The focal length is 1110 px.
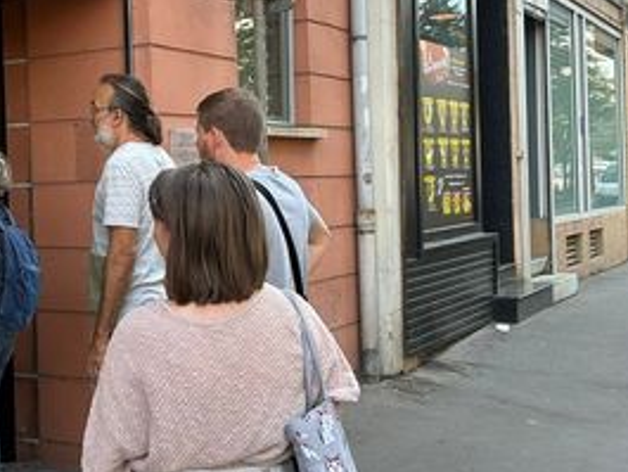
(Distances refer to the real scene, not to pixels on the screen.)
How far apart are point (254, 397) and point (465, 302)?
734 cm

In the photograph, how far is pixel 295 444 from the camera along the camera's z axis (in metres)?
2.25

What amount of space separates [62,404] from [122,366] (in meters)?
3.33

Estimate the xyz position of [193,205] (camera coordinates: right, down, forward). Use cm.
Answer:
(-24, -6, 221)

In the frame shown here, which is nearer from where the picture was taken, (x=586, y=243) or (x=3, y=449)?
(x=3, y=449)

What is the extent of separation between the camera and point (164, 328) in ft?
7.16

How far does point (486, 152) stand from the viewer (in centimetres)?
1116

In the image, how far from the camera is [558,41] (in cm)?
1340

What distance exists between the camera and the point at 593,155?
49.2ft

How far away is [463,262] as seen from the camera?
368 inches

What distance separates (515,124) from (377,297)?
4.07 metres

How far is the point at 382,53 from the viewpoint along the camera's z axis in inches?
309

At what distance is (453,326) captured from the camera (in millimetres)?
9083

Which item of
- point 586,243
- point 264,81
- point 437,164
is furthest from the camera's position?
point 586,243

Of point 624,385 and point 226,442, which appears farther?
point 624,385

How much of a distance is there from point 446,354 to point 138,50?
4309mm

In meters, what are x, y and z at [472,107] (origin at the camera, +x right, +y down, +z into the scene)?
(1.37, -1.12, 9.99)

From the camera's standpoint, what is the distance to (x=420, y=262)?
8366 mm

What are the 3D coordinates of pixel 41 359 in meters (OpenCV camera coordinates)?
(-1.34, 0.61, 5.38)

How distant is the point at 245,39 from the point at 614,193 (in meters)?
10.7

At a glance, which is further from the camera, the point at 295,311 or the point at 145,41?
the point at 145,41

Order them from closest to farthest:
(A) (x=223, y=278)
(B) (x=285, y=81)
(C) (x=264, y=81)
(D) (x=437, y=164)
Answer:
(A) (x=223, y=278)
(C) (x=264, y=81)
(B) (x=285, y=81)
(D) (x=437, y=164)

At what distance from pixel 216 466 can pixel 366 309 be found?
5.60 m
